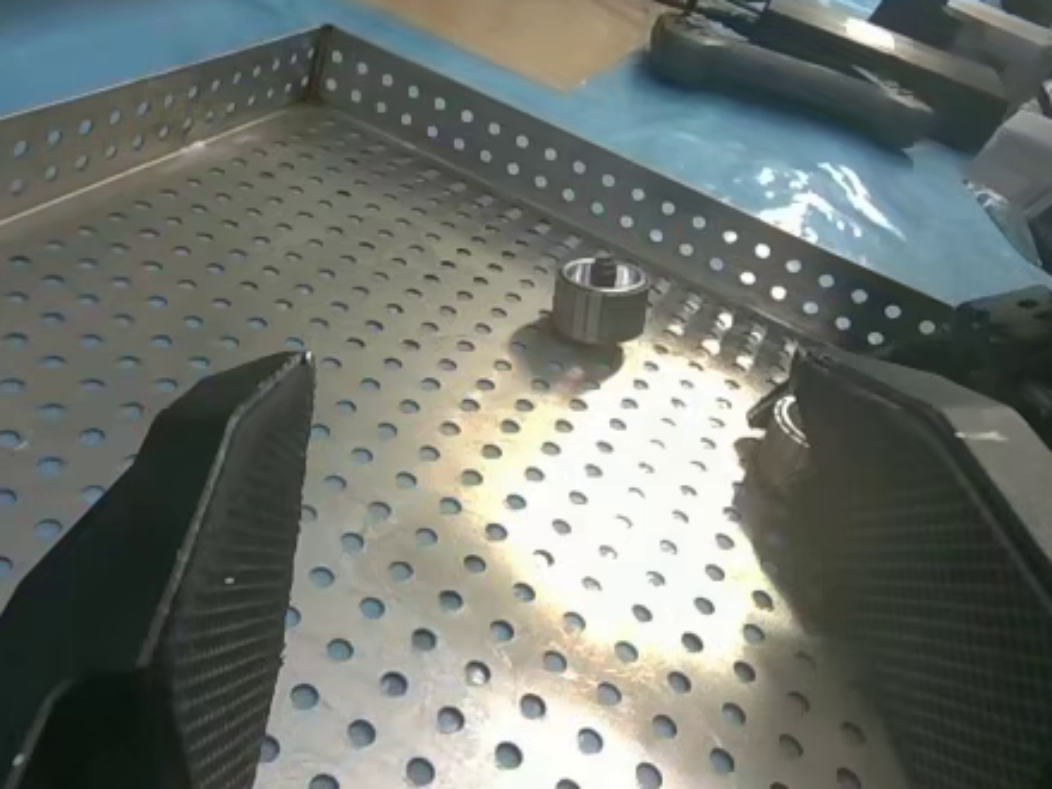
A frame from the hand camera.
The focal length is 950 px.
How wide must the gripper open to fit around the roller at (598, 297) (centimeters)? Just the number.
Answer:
3.5
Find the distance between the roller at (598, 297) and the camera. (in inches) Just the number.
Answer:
13.6
